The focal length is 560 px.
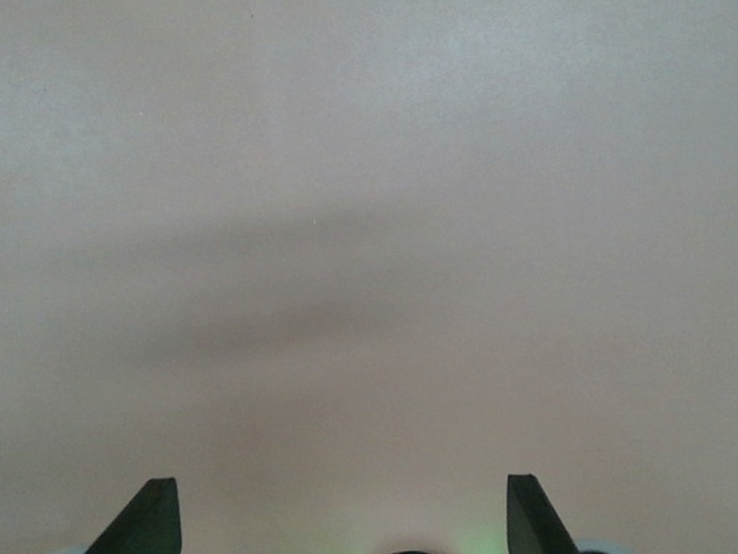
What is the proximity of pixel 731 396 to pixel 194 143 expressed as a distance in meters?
0.69

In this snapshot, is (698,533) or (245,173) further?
(698,533)

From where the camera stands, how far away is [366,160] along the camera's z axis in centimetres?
60.0

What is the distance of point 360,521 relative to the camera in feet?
2.38

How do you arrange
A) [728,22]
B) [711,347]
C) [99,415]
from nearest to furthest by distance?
[728,22]
[711,347]
[99,415]

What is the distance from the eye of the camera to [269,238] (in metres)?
0.63

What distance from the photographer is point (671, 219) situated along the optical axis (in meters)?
0.60

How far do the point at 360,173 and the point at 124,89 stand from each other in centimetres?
26.5

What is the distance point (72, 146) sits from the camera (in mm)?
613

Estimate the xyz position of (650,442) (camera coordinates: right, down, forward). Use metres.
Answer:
(0.347, 0.204, 0.672)

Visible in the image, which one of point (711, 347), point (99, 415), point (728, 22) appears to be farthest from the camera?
point (99, 415)

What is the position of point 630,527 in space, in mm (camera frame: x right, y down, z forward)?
(339, 324, 705)

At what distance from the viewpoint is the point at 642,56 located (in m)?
0.56

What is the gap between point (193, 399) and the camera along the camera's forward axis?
688 mm

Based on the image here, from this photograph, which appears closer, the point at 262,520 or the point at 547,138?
the point at 547,138

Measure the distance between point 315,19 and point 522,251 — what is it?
328 mm

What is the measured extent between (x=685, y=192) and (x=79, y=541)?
877mm

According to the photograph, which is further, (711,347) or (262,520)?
(262,520)

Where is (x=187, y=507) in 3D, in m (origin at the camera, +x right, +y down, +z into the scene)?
(-0.238, 0.303, 0.730)

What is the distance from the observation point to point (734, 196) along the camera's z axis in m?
0.59

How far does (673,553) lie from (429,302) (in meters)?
0.47

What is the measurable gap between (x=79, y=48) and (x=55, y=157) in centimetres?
12.0

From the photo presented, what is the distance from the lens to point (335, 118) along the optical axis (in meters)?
0.59
